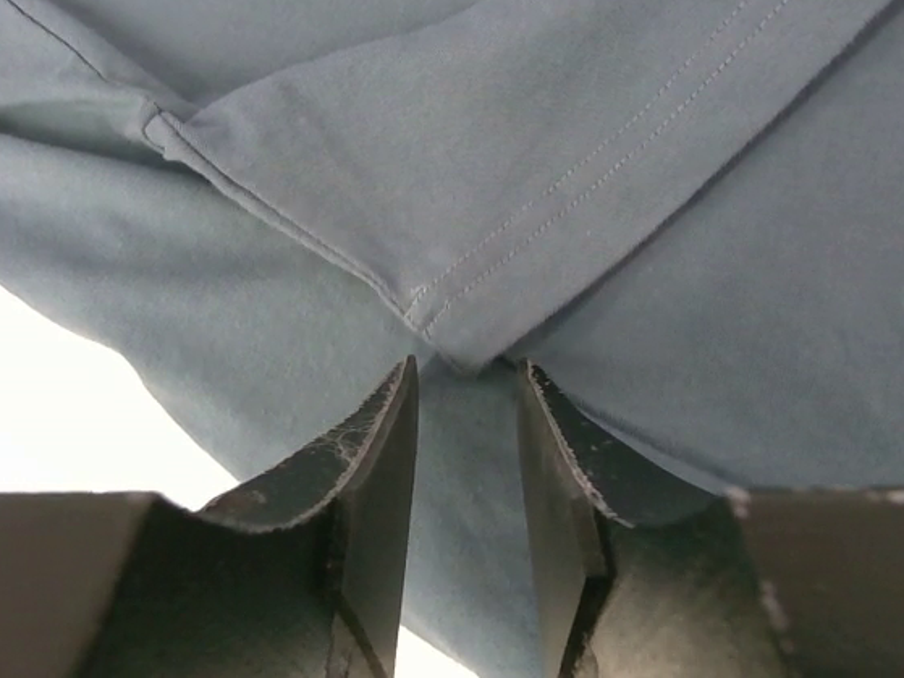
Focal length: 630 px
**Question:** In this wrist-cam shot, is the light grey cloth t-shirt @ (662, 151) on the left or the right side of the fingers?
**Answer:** Going by the photo, right.

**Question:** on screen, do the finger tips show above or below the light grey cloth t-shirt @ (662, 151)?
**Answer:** In the photo, the finger tips are below the light grey cloth t-shirt @ (662, 151).

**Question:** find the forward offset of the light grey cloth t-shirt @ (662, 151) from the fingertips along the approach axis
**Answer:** 1.6 in more.

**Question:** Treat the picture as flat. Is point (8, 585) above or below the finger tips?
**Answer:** In the picture, point (8, 585) is below the finger tips.

